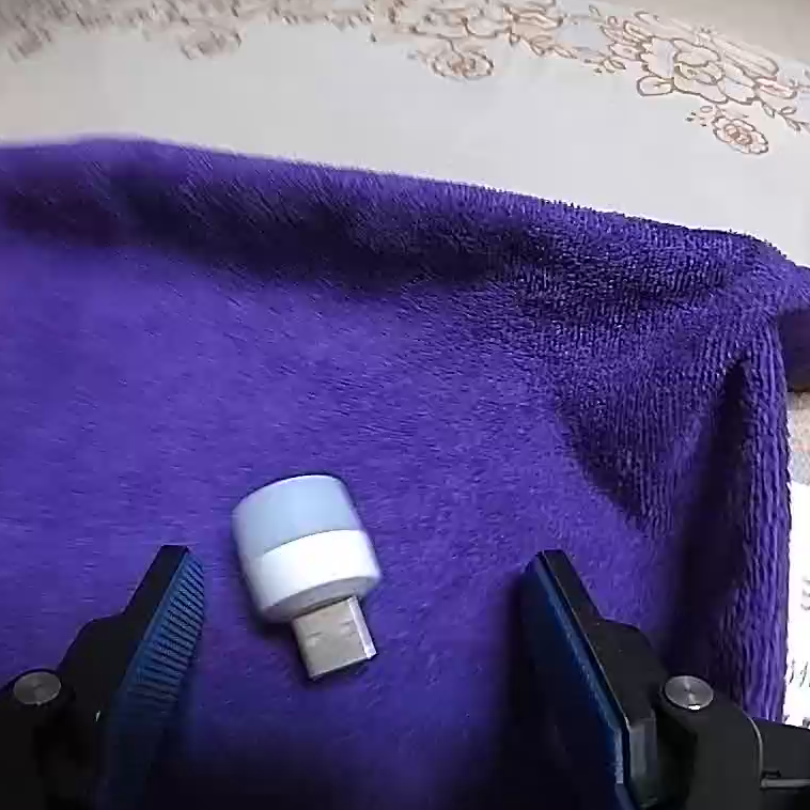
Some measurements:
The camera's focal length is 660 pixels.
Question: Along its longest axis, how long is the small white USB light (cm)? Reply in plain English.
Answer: Based on the photo, the length of the small white USB light is estimated at 3.6 cm.

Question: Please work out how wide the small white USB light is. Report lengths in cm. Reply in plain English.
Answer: The small white USB light measures 2.4 cm across.

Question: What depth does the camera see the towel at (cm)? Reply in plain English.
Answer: From where the picture was taken, the towel is about 15.9 cm away.

